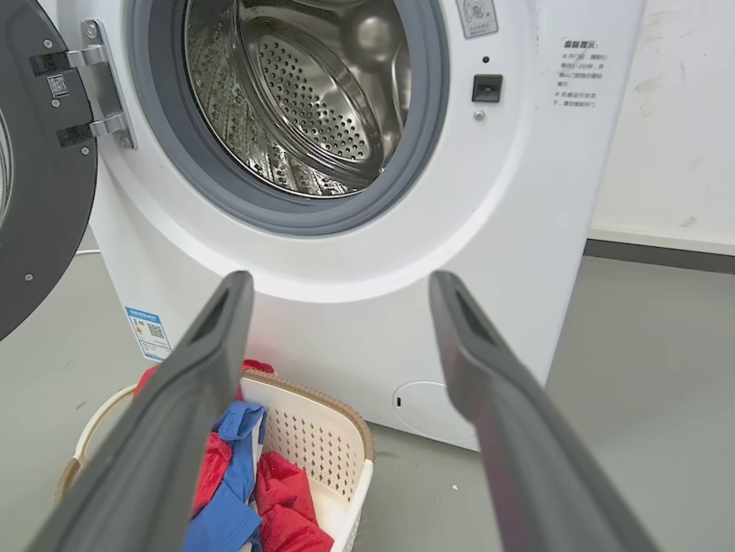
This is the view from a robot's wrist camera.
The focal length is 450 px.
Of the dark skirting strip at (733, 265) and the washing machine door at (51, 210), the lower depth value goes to the washing machine door.
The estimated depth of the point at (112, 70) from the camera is 46.6 cm.
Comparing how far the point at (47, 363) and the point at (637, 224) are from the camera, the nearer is the point at (47, 363).
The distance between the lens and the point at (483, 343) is 8.9 cm.
